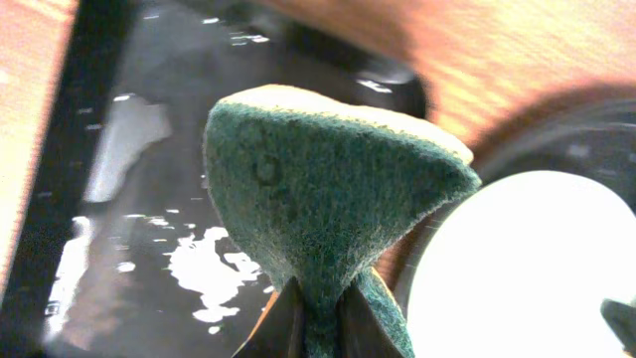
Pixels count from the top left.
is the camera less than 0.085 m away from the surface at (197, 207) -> no
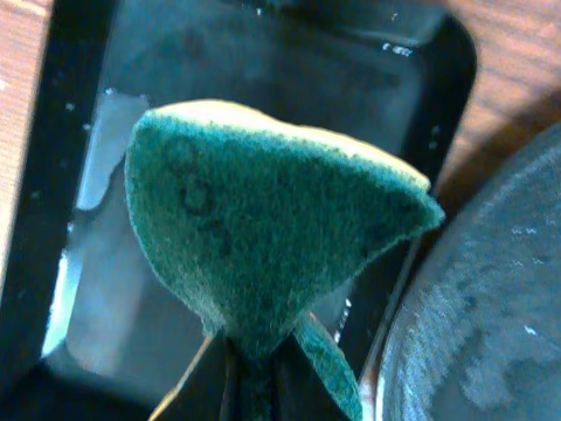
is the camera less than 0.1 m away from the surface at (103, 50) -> no
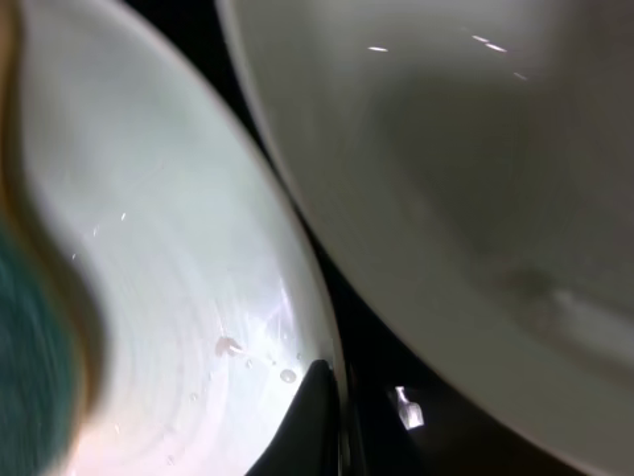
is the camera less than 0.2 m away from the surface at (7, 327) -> yes
